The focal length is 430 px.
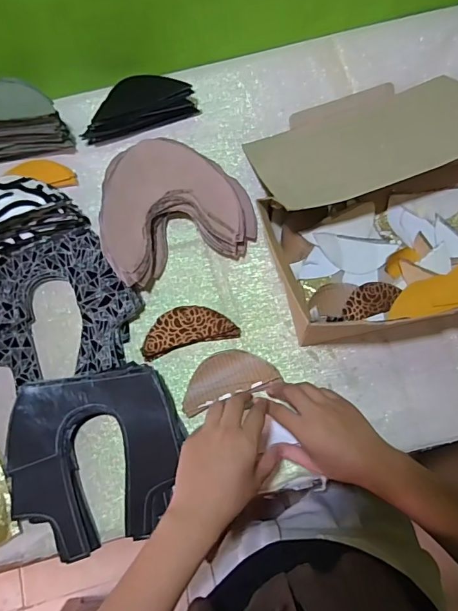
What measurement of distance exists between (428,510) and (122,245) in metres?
0.427

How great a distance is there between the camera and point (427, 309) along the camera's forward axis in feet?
1.751

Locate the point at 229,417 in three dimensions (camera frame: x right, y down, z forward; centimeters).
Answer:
(0.1, 10.7, 41.8)

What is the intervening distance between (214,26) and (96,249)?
35.5 centimetres

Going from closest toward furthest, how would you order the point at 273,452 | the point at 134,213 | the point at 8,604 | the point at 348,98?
1. the point at 273,452
2. the point at 134,213
3. the point at 348,98
4. the point at 8,604

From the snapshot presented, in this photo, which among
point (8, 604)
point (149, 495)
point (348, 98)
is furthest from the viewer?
point (8, 604)

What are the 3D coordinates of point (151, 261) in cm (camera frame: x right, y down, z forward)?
(-9.7, -5.6, 54.6)

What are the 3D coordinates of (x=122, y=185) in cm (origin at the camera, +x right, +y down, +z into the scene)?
(-13.8, -15.6, 56.3)

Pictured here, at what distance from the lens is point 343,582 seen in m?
0.326

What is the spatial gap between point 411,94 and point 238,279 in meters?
0.351

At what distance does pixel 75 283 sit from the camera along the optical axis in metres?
0.546

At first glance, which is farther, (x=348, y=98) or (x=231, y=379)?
(x=348, y=98)

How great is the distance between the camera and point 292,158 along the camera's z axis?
0.563 m

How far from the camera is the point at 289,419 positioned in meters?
0.447

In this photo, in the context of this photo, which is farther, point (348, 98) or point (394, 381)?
point (348, 98)

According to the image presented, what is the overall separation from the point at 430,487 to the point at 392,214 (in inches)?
13.45

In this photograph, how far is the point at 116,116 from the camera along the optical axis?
0.601 meters

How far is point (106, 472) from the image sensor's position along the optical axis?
520mm

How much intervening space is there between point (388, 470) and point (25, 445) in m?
0.387

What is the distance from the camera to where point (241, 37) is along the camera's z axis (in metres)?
0.624

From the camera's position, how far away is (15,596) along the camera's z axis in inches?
43.74

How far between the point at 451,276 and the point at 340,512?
320 mm

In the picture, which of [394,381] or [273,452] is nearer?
[273,452]
